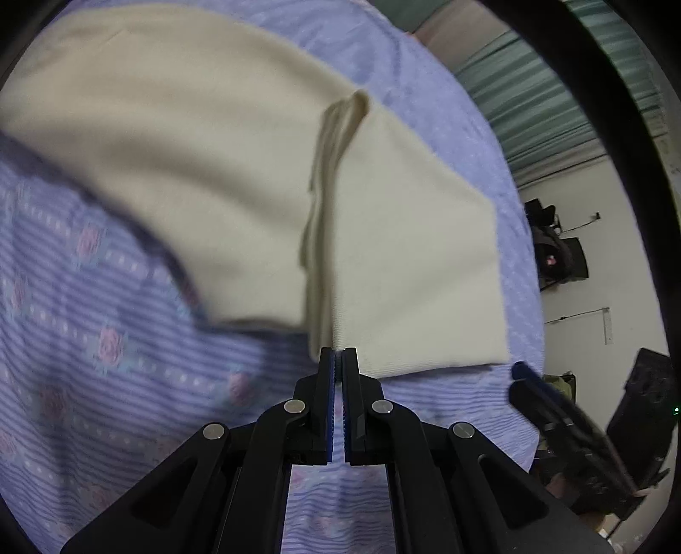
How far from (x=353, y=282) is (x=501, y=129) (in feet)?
8.091

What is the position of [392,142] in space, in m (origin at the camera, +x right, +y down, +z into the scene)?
(0.047, -0.126, 0.199)

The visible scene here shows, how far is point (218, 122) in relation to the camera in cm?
11.6

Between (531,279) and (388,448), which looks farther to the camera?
(531,279)

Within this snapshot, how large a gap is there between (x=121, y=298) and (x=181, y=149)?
0.077 m

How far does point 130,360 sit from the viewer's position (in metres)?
0.084

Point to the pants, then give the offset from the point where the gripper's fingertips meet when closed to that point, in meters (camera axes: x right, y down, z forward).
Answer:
(404, 264), offset (0.046, -0.051, 0.046)

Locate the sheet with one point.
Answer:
(106, 341)

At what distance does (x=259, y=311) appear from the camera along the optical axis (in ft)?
0.372

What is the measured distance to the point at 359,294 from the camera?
0.145 metres

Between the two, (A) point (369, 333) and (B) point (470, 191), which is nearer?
(A) point (369, 333)

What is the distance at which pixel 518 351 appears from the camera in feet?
1.157

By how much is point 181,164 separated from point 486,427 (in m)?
0.375

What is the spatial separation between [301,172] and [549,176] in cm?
295.1

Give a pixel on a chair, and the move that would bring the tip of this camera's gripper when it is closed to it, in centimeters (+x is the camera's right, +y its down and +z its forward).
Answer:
(561,255), offset (188.8, -31.6, 147.7)

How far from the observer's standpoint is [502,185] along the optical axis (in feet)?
1.787

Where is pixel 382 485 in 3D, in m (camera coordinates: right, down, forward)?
(0.030, 0.136, 0.142)

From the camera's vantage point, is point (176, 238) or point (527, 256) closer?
point (176, 238)

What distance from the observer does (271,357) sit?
125 millimetres

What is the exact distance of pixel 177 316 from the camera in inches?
3.99
